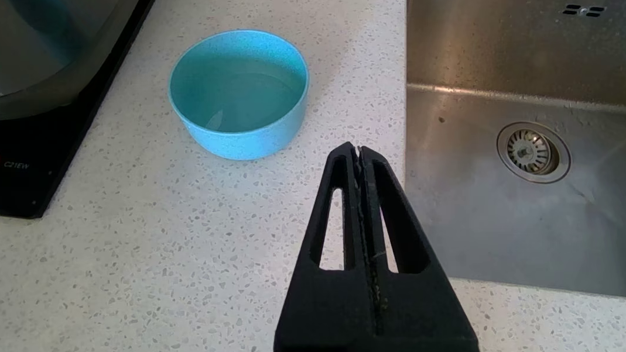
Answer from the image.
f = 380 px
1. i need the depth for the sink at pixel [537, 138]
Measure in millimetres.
Approx. 491 mm.
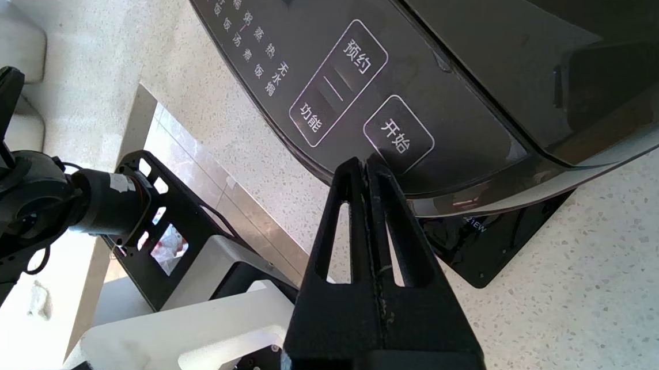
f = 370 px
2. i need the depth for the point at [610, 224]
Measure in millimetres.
Approx. 243 mm.
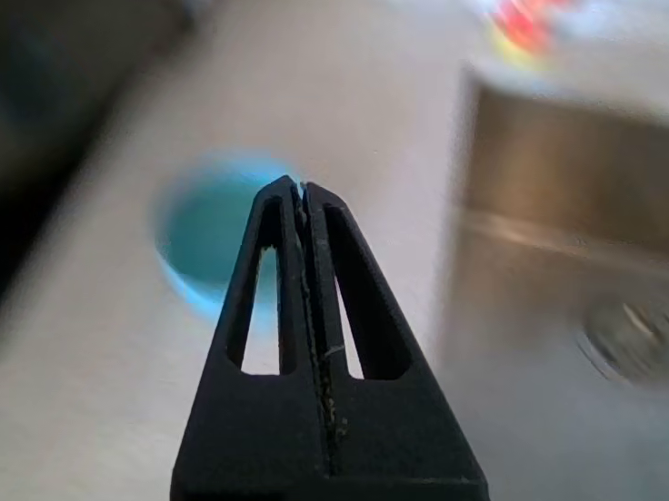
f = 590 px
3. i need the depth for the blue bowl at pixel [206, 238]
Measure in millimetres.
Approx. 415 mm.
